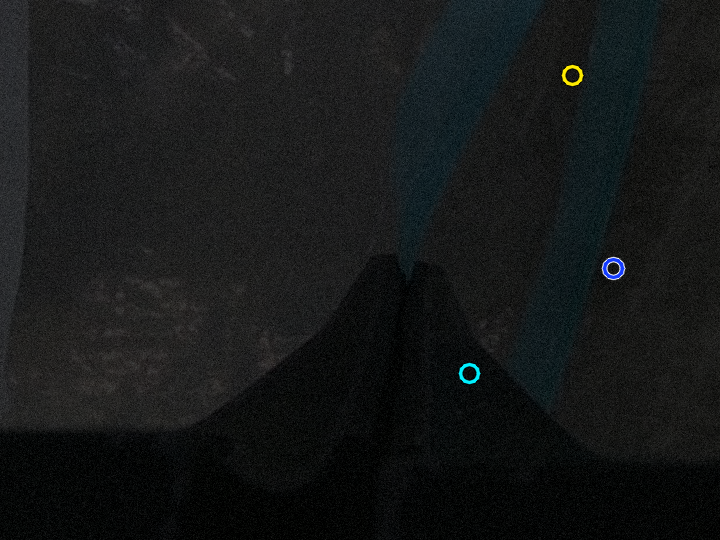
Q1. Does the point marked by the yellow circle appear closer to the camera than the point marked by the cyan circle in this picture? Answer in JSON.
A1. {"value": false}

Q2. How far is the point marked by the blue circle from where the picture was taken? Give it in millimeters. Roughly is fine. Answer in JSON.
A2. {"value_mm": 265}

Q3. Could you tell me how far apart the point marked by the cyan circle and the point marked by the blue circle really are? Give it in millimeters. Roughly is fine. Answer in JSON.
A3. {"value_mm": 180}

